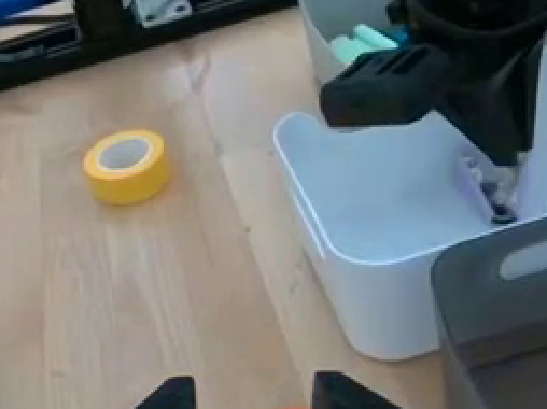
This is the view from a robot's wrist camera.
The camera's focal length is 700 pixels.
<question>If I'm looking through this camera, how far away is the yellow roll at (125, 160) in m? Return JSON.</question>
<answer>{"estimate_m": 0.517}</answer>
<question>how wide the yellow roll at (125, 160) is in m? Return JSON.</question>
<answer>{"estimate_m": 0.062}</answer>
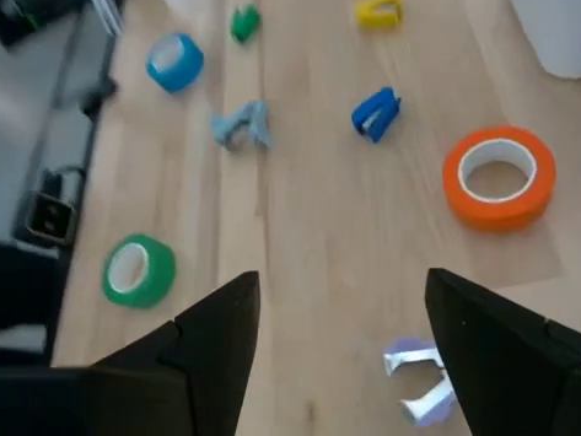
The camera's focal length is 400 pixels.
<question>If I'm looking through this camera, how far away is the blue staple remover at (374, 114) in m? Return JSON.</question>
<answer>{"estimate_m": 0.303}</answer>
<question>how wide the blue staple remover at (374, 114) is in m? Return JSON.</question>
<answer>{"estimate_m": 0.025}</answer>
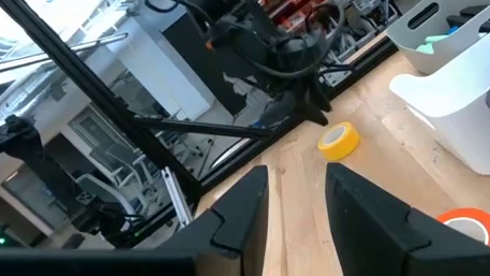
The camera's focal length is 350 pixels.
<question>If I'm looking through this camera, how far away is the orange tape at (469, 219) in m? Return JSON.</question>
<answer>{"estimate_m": 0.256}</answer>
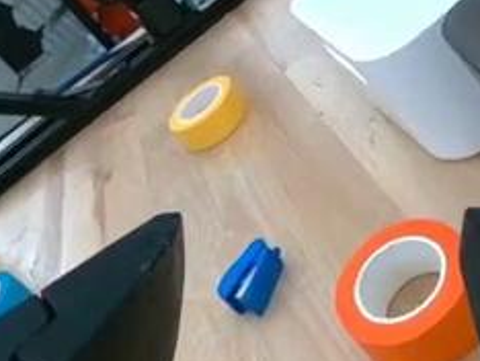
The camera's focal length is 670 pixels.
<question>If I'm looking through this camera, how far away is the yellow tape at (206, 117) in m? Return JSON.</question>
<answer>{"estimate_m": 0.510}</answer>
